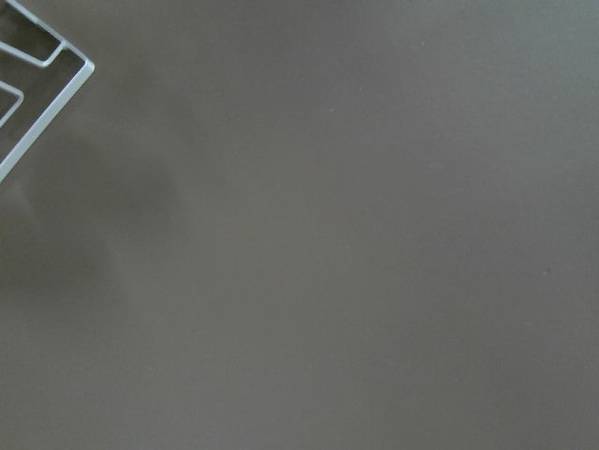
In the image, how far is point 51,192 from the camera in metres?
0.341

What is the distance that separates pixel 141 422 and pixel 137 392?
24 millimetres

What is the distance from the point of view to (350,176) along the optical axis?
339 mm

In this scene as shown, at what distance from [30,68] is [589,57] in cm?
43.5

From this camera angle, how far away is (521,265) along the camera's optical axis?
340 mm

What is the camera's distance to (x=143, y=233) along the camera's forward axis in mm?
341

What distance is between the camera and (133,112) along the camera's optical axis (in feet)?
1.112

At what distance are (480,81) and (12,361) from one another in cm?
42.9

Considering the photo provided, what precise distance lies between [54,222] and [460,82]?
33.5 cm

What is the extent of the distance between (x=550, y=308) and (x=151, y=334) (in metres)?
0.315

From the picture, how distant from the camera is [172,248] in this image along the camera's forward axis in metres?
0.342

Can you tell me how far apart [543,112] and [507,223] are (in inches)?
3.56

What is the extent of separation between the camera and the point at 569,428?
34.3 cm

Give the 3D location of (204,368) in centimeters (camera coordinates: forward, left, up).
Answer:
(34.4, 7.5, -11.2)

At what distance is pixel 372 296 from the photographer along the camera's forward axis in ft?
1.120

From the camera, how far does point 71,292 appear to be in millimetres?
343

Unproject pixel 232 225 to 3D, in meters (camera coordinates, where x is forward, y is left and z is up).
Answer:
(0.341, 0.053, 0.002)

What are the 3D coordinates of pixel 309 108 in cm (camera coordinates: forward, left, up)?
(33.8, -0.7, 9.2)
